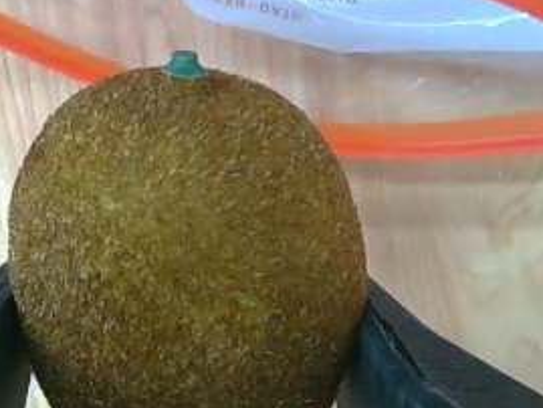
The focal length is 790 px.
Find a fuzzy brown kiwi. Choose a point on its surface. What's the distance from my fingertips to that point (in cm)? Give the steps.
Where the fingertips would meet: pixel (184, 286), depth ≈ 14.9 cm
Fuzzy brown kiwi: pixel (190, 259), depth ≈ 10.3 cm
Ahead = object depth − fingertip depth = 10.3 − 14.9 = -4.6 cm
Right of the fingertips ≈ 0.3 cm
Down from the fingertips ≈ -1.0 cm
Distance = √(ahead² + right² + down²) = √((-4.6)² + 0.3² + (-1.0)²) = 4.7 cm
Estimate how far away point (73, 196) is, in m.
0.11
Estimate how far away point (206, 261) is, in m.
0.10
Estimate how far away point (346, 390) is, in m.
0.12
